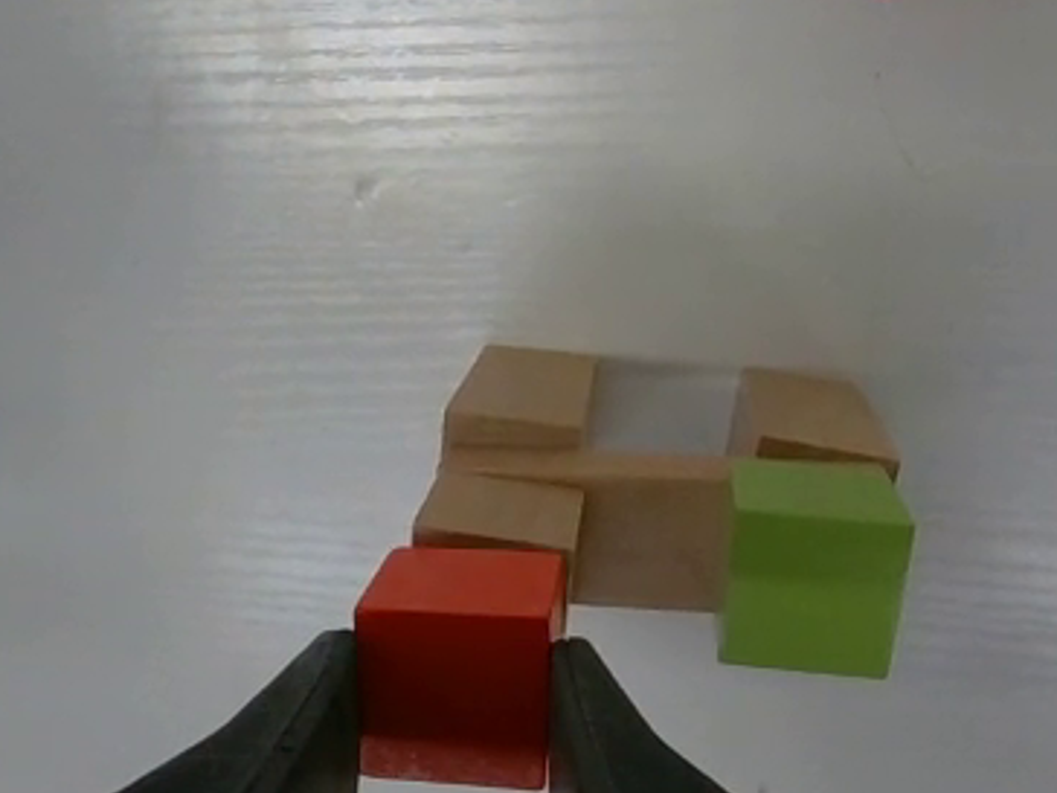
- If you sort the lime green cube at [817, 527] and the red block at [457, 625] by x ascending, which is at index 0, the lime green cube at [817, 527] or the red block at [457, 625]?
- the red block
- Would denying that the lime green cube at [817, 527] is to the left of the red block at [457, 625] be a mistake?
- no
